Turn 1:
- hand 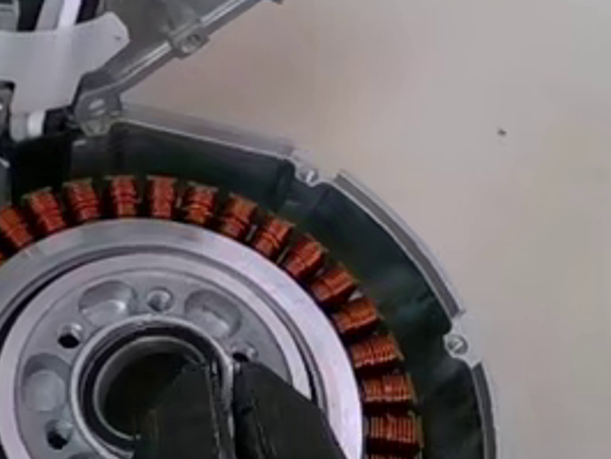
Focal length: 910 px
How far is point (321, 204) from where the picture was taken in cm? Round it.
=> 15 cm
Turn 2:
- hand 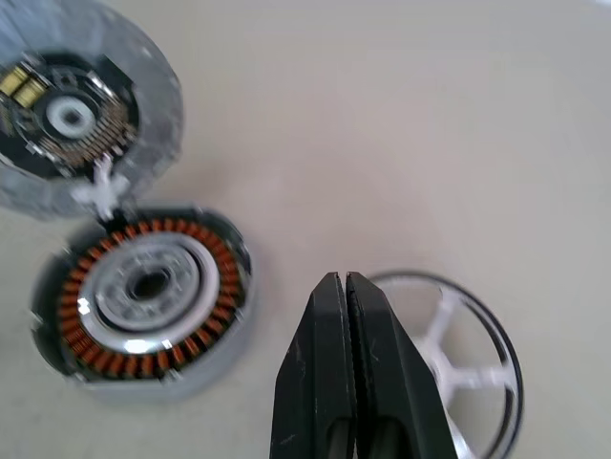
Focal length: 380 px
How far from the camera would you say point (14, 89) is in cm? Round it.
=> 14 cm
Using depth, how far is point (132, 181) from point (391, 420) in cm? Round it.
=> 16 cm
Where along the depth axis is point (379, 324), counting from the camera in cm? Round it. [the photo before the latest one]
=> 14 cm
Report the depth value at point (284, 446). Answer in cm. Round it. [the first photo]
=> 8 cm
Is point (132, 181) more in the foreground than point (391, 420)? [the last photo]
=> No
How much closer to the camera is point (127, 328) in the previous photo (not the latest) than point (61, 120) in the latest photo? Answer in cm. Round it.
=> 3 cm
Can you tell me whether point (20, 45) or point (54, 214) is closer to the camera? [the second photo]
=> Point (20, 45)
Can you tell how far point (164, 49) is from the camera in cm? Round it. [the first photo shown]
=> 14 cm
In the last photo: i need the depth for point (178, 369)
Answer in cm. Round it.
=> 15 cm
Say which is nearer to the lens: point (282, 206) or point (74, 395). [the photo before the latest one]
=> Point (74, 395)
